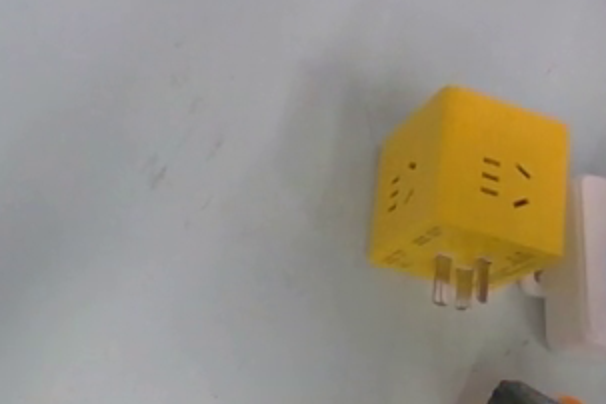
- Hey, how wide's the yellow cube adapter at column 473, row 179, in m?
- 0.076 meters wide.
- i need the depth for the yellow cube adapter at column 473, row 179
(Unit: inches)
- Roughly 12.8 inches from the viewpoint.
